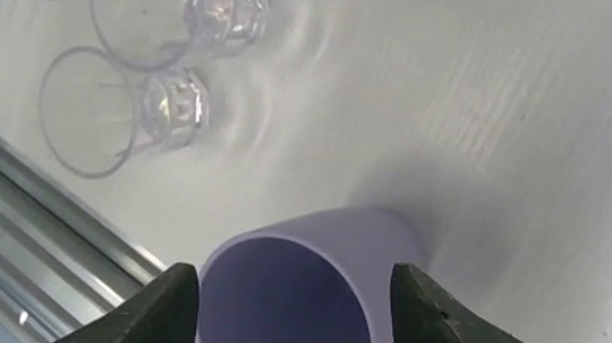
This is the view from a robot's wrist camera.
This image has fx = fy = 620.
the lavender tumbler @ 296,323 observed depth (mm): 279
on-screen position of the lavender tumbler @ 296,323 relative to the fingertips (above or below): below
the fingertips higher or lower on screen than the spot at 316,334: higher
